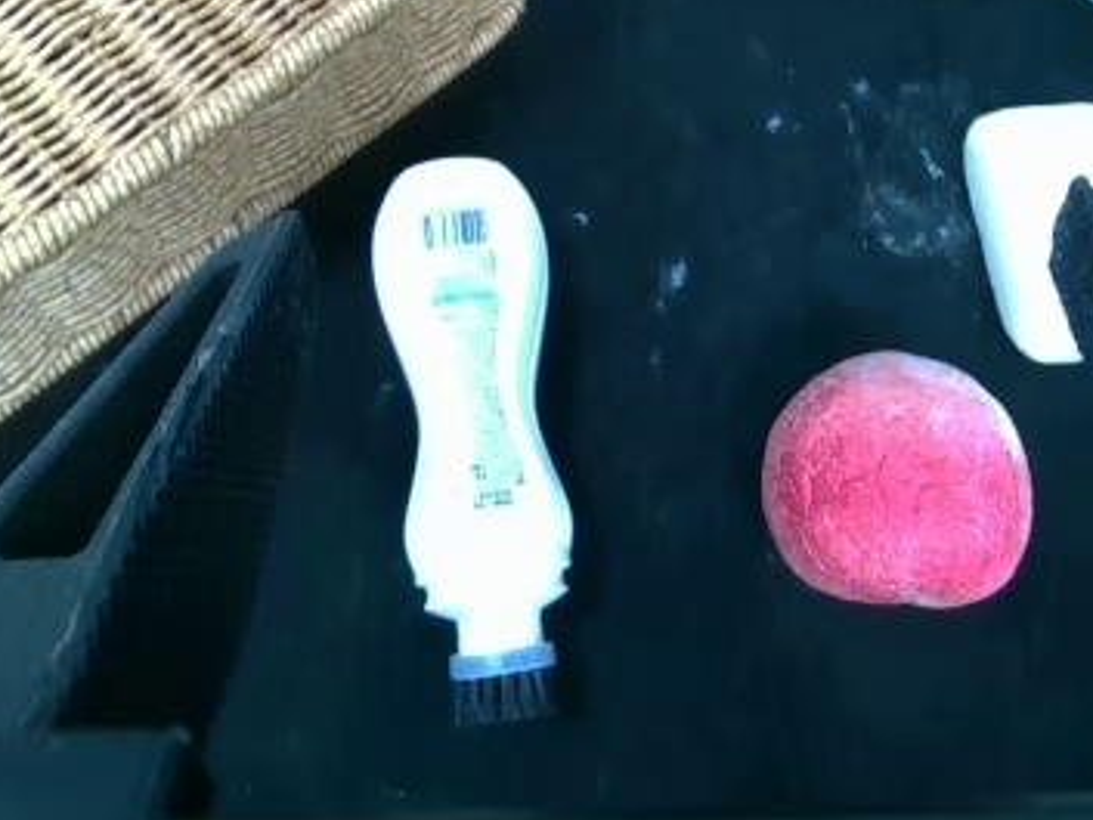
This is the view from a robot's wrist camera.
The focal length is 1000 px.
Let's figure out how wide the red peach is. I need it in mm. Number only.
67
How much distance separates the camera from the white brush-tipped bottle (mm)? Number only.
257
